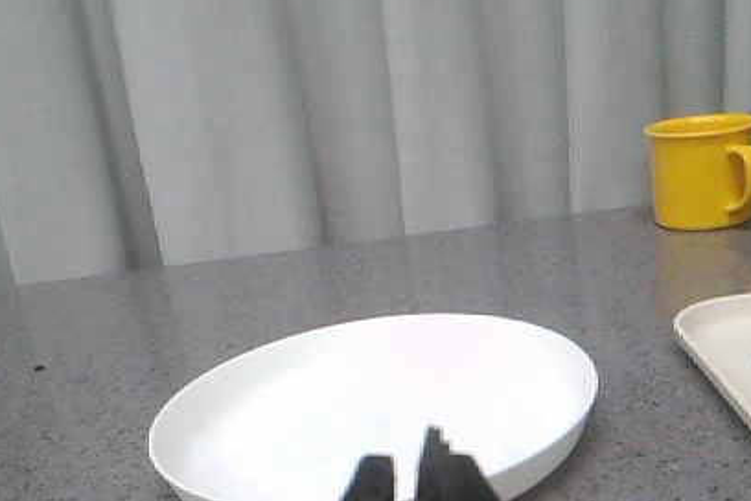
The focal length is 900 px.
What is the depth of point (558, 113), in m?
0.705
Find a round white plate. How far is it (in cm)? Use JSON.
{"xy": [383, 409], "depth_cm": 41.0}
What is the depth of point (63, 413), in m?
0.460
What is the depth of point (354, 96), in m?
0.695
